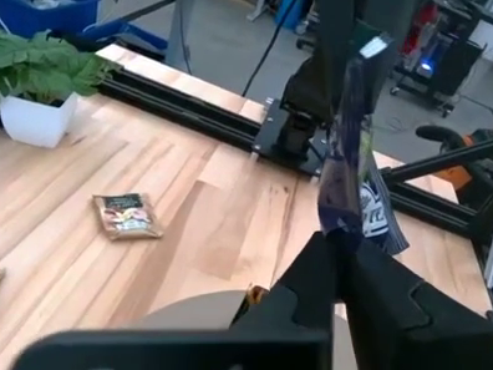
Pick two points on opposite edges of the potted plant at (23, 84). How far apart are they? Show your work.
Real span ≈ 11.5 cm
Edge pixels: (1, 119), (54, 39)
Apparent span = √((54 − 1)² + (119 − 39)²) = 96 px
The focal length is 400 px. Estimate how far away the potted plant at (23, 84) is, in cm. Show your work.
Depth = focal length × real span ÷ apparent span = 400 × 11.5 ÷ 96 = 47.9 cm
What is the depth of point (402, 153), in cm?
288.7
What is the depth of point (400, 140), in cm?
304.9
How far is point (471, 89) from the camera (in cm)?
460.1
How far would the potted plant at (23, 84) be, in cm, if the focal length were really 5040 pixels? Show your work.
Depth = focal length × real span ÷ apparent span = 5040 × 11.5 ÷ 96 = 603.8 cm
